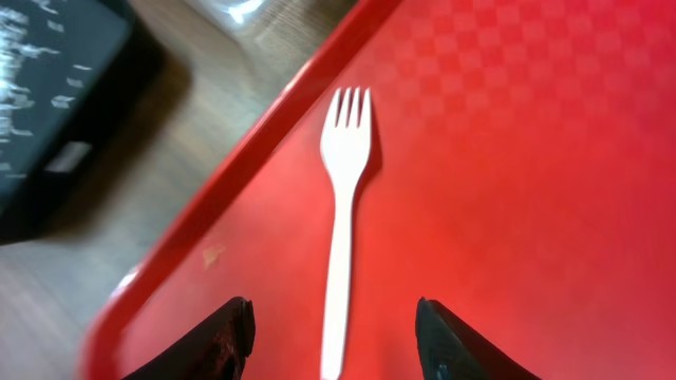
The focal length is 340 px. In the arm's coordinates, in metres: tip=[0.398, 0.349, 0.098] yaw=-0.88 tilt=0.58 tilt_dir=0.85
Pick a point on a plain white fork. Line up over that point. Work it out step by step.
Plain white fork: pixel (343, 211)
Spot straight below the gripper: (353, 276)
Offset right in the picture ≈ -0.005 m
Offset up in the picture ≈ 0.036 m
Picture right, in the arm's axes = (cos(yaw), sin(yaw)) = (cos(-0.88), sin(-0.88)) = (0.637, -0.771)
Picture up, in the arm's axes = (-sin(yaw), cos(yaw)) = (0.771, 0.637)
Move = offset right × picture right + offset up × picture up = -0.005 × (0.637, -0.771) + 0.036 × (0.771, 0.637) = (0.025, 0.027) m
New position = tip + move = (0.398, 0.349) + (0.025, 0.027) = (0.423, 0.376) m
Distance to move = √(0.025² + 0.027²) = 0.037 m
Lined up before moving (within 0.02 m)? 0.037 ≥ 0.02, so no
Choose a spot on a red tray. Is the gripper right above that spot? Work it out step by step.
Red tray: pixel (507, 126)
Spot straight below the gripper: (353, 276)
Offset right in the picture ≈ 0.089 m
Offset up in the picture ≈ 0.086 m
Picture right, in the arm's axes = (cos(yaw), sin(yaw)) = (cos(-0.88), sin(-0.88)) = (0.637, -0.771)
Picture up, in the arm's axes = (-sin(yaw), cos(yaw)) = (0.771, 0.637)
Move = offset right × picture right + offset up × picture up = 0.089 × (0.637, -0.771) + 0.086 × (0.771, 0.637) = (0.123, -0.014) m
New position = tip + move = (0.398, 0.349) + (0.123, -0.014) = (0.521, 0.335) m
Distance to move = √(0.123² + (-0.014)²) = 0.124 m
Lined up (within 0.02 m)? 0.124 ≥ 0.02, so no
